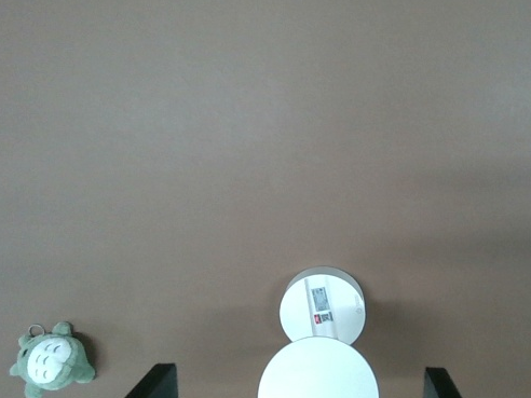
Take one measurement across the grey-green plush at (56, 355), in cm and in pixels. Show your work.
Physical size ≈ 11.1 cm
Opposite edges: (10, 371), (83, 347)
Size in the image = √((83 − 10)² + (371 − 347)²) = 77 px
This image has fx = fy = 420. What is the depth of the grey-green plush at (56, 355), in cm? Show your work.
Distance from the camera = focal length × physical size ÷ size in the image = 420 × 11.1 ÷ 77 = 60.5 cm
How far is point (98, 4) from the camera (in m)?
0.53
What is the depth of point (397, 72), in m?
0.53
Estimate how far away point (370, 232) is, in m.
0.58
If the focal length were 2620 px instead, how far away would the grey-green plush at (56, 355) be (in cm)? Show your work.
Distance from the camera = focal length × physical size ÷ size in the image = 2620 × 11.1 ÷ 77 = 377.7 cm
